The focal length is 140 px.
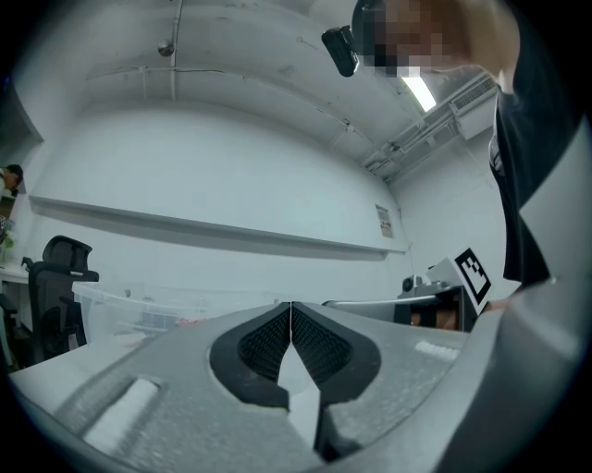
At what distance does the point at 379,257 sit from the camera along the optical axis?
6.434 ft

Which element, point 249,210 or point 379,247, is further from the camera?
point 379,247

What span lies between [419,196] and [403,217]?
20.39 inches

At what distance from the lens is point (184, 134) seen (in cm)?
101.4

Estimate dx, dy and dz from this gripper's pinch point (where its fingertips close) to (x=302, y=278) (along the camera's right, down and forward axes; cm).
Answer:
(7.4, 37.5, 118.3)

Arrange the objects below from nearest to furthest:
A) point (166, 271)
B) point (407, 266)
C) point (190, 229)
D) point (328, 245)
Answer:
point (166, 271)
point (190, 229)
point (328, 245)
point (407, 266)

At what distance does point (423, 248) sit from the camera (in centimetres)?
193.0

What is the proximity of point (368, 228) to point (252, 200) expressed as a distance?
1.55 metres

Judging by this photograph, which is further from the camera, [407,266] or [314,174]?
[407,266]

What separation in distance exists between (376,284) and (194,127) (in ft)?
9.75

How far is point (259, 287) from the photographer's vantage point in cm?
109.6

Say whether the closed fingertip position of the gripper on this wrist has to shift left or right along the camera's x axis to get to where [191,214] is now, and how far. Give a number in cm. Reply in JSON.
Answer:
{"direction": "left", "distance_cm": 76.0}

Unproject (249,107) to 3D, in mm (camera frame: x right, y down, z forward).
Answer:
(-580, -1669, 1422)

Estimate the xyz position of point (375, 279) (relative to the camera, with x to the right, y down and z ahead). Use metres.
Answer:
(1.157, 0.650, 1.763)

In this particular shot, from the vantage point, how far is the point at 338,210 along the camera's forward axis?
1.60m

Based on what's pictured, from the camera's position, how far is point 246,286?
41.54 inches

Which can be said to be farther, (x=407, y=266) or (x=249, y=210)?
(x=407, y=266)

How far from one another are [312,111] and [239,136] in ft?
3.44

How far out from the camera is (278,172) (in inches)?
54.13

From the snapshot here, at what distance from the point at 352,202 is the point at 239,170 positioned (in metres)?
1.46

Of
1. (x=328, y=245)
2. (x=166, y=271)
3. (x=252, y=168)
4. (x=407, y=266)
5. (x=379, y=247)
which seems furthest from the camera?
(x=407, y=266)

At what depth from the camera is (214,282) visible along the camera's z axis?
95.8 cm

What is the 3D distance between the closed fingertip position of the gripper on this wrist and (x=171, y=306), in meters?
0.71

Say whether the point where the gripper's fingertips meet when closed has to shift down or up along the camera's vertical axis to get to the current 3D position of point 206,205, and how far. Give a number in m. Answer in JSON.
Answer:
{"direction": "up", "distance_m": 0.270}

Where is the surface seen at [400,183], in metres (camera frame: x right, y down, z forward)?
(2.283, -1.073, 2.442)

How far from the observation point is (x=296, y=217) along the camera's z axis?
129.7 cm

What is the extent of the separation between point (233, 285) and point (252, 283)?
0.16 metres
